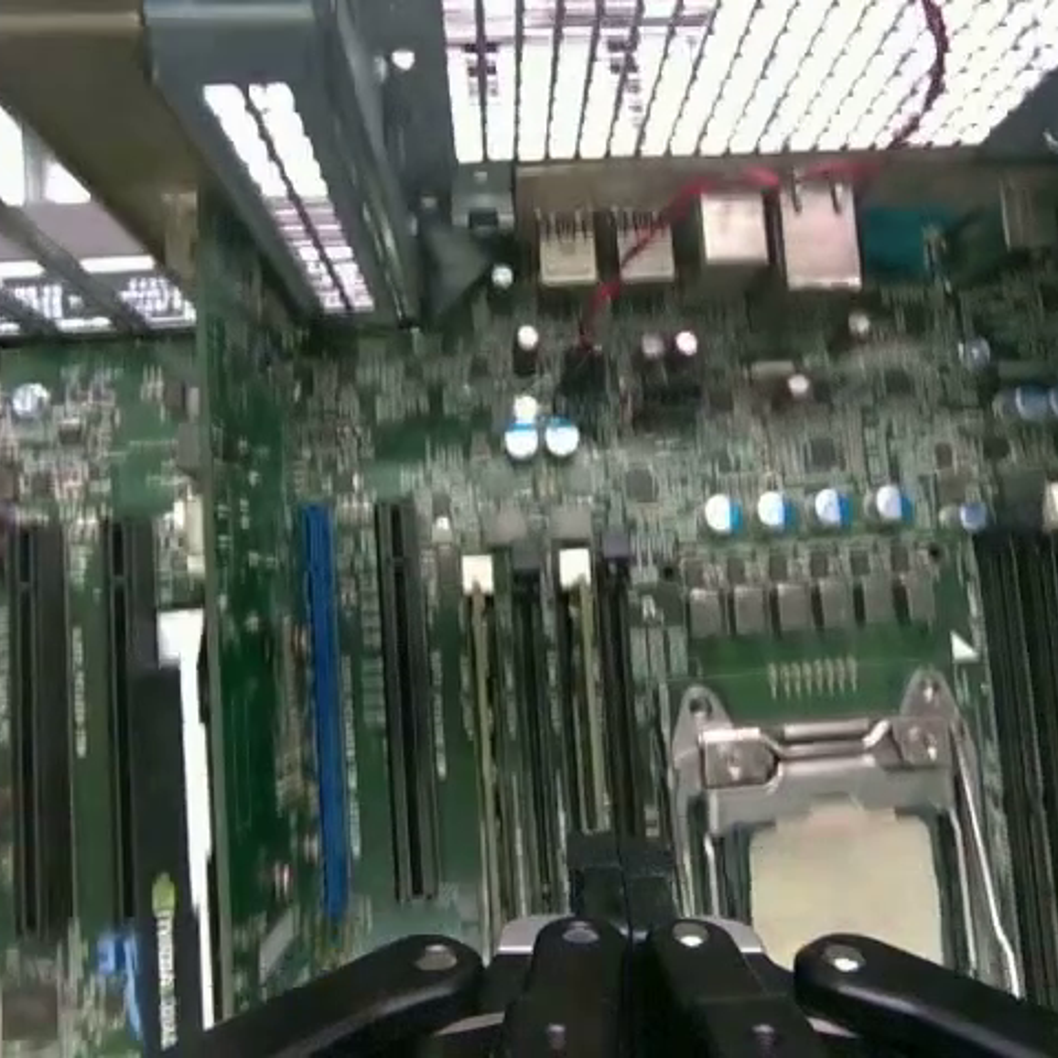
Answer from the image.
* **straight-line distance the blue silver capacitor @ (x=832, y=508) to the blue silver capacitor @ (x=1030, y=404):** 2.2 in
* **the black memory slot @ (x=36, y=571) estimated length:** 3.6 in
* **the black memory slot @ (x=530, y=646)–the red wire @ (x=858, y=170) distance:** 5.1 in
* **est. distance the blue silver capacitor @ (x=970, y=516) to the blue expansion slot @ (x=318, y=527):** 6.0 in
